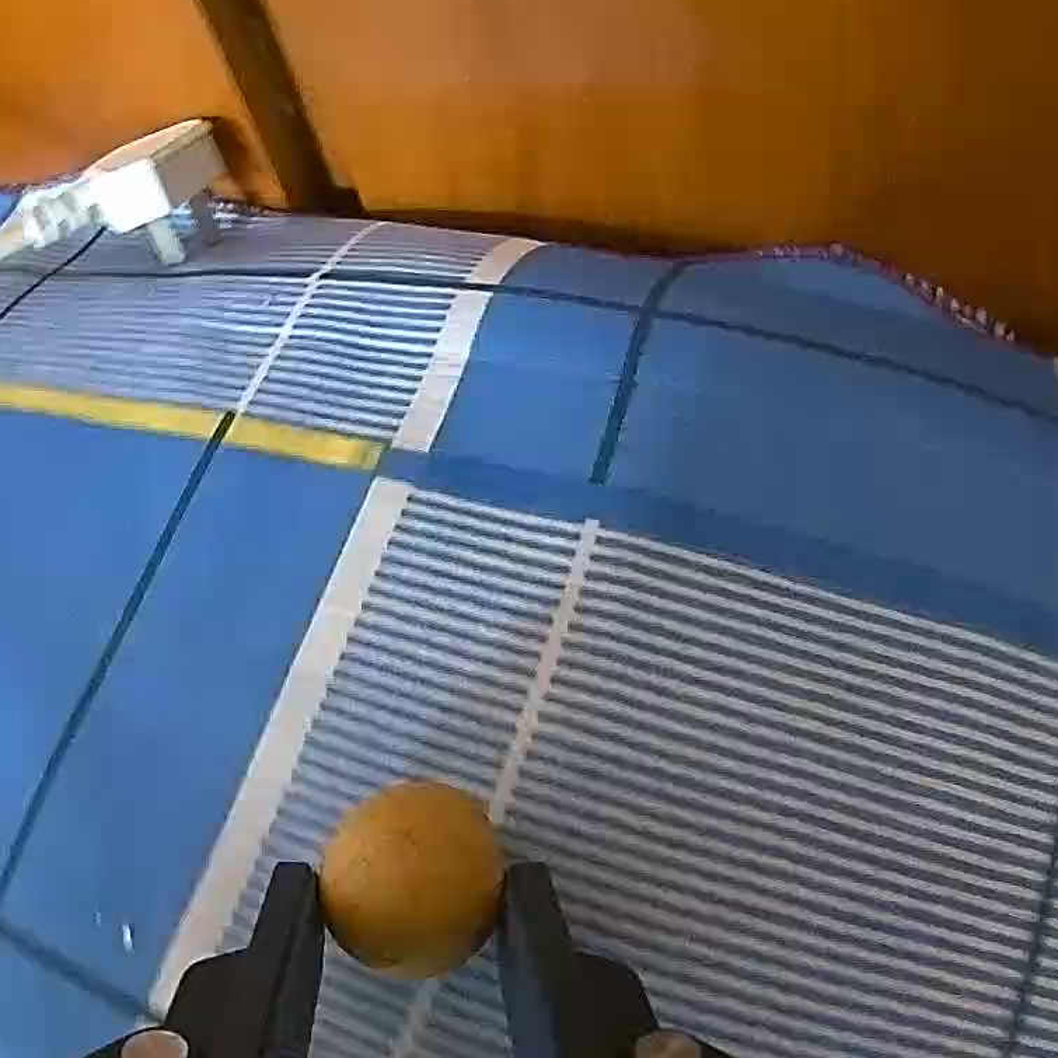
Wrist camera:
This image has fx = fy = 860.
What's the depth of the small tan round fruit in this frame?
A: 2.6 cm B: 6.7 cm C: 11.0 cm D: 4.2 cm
C
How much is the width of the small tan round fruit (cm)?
2.5 cm.
